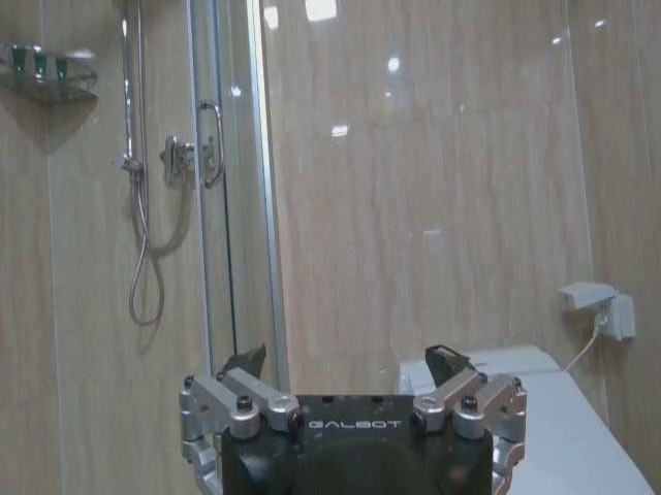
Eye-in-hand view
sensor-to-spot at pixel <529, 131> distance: 1173 mm
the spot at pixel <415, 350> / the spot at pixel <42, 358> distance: 1363 mm
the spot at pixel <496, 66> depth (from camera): 1195 mm
